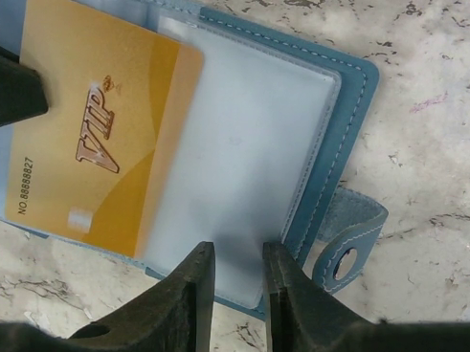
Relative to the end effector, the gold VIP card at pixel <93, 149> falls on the left.
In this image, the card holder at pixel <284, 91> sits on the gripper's right.
